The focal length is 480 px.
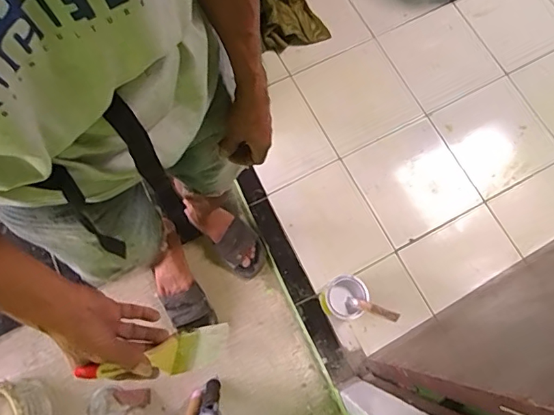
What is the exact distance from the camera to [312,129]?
1431mm

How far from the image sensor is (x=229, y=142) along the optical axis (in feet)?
2.185

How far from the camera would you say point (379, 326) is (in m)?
1.309

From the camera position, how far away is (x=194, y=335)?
1.982 ft

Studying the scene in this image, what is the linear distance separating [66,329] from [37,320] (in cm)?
3.1

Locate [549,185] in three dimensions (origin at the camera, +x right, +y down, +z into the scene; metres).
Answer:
(0.828, -0.068, 1.438)

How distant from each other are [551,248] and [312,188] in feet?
2.060

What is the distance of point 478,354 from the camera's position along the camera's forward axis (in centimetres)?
116.9

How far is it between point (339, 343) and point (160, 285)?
1.625ft

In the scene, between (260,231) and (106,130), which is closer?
(106,130)

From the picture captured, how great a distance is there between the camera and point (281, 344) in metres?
1.327

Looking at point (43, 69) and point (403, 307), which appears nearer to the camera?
point (43, 69)

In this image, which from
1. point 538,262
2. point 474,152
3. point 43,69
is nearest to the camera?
point 43,69

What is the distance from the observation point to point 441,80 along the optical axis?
1486 millimetres

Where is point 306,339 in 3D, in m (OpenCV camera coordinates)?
(0.081, 0.350, 1.317)

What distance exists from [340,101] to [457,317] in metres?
0.699

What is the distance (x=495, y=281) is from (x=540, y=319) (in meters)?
0.169

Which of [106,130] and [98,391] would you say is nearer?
[106,130]

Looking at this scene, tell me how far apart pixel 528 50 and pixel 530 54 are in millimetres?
17

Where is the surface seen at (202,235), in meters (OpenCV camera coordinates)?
(-0.209, 0.074, 1.363)

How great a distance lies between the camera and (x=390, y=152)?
1.422 metres

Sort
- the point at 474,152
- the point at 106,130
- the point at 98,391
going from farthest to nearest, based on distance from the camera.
the point at 474,152 > the point at 98,391 > the point at 106,130

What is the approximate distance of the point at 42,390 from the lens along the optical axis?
4.157ft
